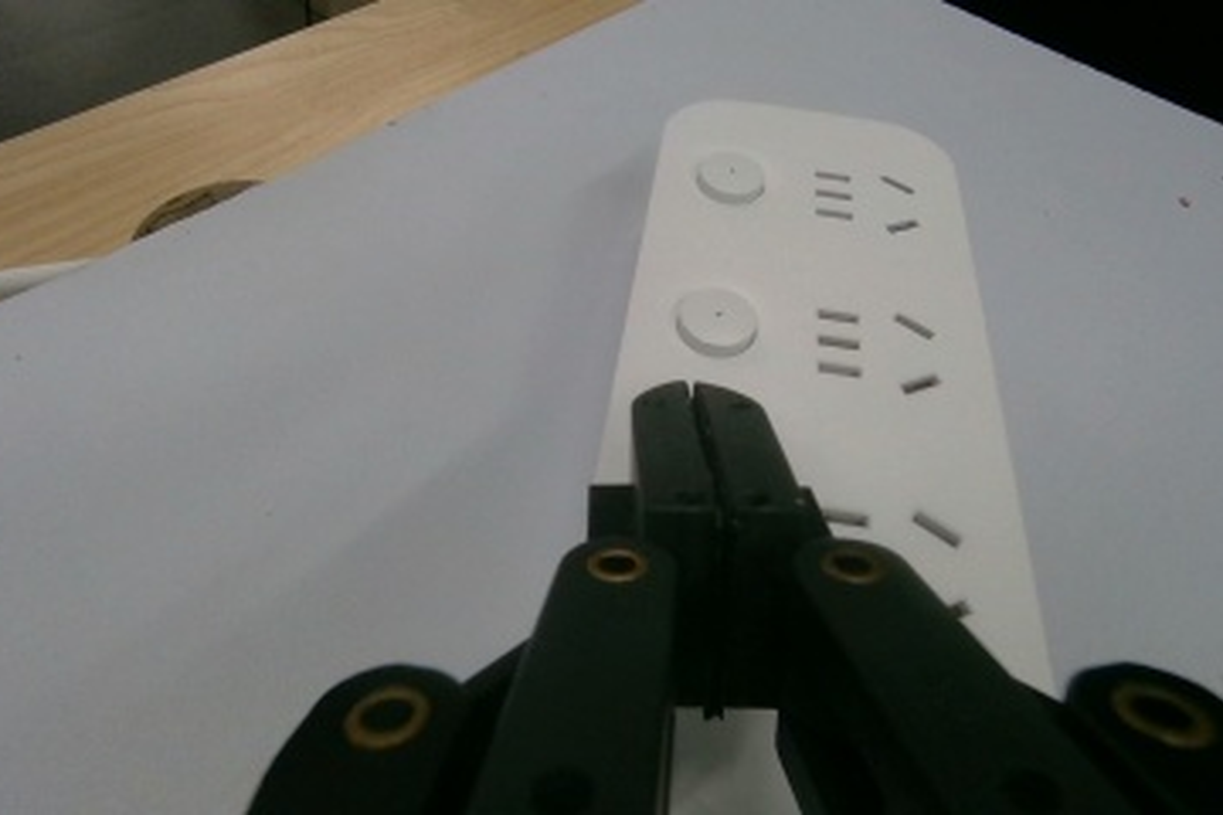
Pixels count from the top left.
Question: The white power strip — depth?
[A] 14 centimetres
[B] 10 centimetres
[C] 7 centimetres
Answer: [A] 14 centimetres

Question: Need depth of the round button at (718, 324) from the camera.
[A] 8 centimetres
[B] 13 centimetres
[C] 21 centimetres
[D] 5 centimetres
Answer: [B] 13 centimetres

